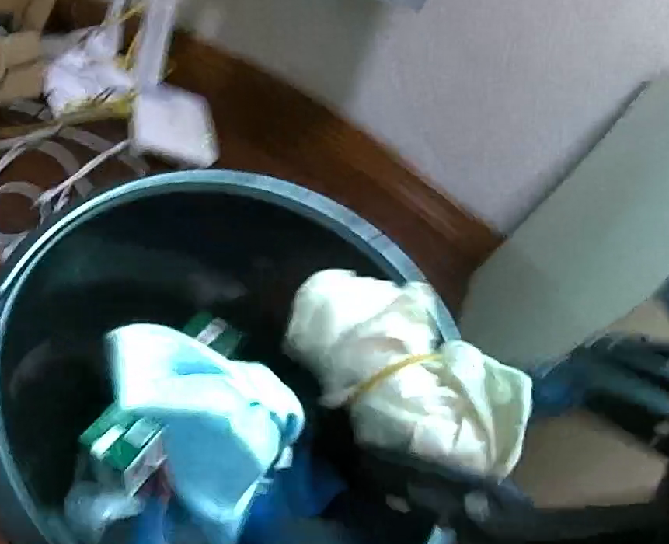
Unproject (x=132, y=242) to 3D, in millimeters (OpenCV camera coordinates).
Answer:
(-109, -19, 245)

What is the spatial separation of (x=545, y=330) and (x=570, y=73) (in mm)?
345

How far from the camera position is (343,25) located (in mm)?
614

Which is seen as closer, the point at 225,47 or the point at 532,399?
the point at 532,399

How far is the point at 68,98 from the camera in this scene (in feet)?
1.821

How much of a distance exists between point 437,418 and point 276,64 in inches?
25.86

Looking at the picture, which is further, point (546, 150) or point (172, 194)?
point (546, 150)

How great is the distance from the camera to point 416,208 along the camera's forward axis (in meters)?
0.739

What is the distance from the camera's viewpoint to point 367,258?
278 mm

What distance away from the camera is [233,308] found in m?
0.331

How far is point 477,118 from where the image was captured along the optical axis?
62.6 centimetres

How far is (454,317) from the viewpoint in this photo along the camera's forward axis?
66.3 cm

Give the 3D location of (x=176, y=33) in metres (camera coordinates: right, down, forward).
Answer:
(-0.232, -0.413, 0.698)

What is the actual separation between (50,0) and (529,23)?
61.3cm

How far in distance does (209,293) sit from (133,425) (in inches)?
4.15

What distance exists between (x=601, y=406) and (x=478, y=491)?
64 millimetres

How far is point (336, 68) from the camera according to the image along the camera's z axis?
2.165 ft

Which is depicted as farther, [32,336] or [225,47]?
[225,47]

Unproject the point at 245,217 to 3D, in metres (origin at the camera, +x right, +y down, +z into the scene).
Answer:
(-0.050, -0.032, 0.271)

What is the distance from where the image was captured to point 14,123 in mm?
511

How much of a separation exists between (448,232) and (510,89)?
251mm

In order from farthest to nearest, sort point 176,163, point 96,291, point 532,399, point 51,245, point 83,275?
1. point 176,163
2. point 96,291
3. point 83,275
4. point 51,245
5. point 532,399

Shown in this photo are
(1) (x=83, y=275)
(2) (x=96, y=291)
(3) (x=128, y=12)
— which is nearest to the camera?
(1) (x=83, y=275)
